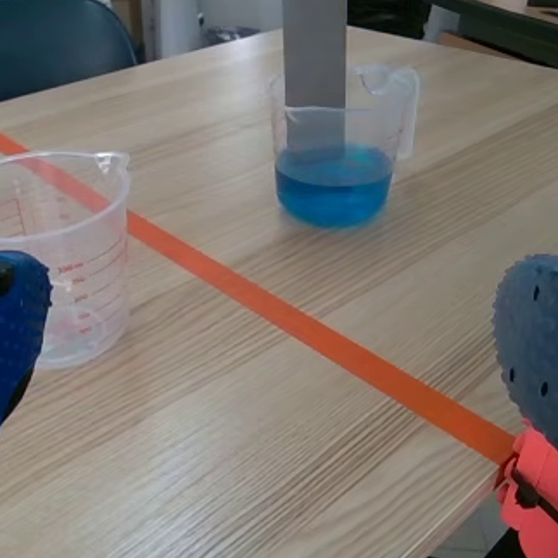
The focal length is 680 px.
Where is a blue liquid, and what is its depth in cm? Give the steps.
Pixel: (330, 187)
Opposite edges: (277, 187), (389, 187)
Span in the image = 389 - 277 = 112 px
Actual span ~ 7.4 cm
Depth = focal length * actual span / span in the image = 680 * 7.4 / 112 = 44.9 cm
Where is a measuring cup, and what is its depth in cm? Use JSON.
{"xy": [50, 204], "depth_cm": 35.8}
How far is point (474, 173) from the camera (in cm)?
52.6
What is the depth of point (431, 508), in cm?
26.9
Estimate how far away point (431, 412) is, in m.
0.314
